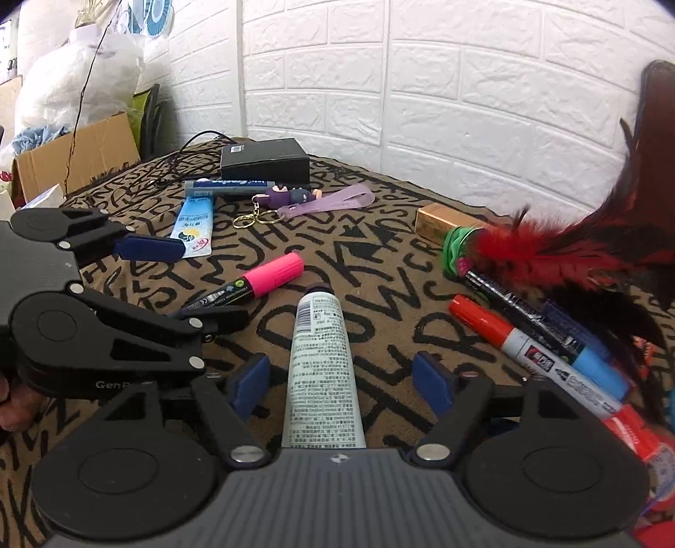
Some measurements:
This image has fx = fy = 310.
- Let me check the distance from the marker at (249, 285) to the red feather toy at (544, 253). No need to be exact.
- 164 mm.
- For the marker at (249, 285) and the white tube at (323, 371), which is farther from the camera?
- The marker.
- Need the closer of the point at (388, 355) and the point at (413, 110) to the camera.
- The point at (388, 355).
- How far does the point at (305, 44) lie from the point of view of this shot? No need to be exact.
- 347 mm.
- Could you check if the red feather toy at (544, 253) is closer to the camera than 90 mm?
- Nope.
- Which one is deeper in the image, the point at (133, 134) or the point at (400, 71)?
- The point at (133, 134).
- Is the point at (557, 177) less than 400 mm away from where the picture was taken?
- Yep.
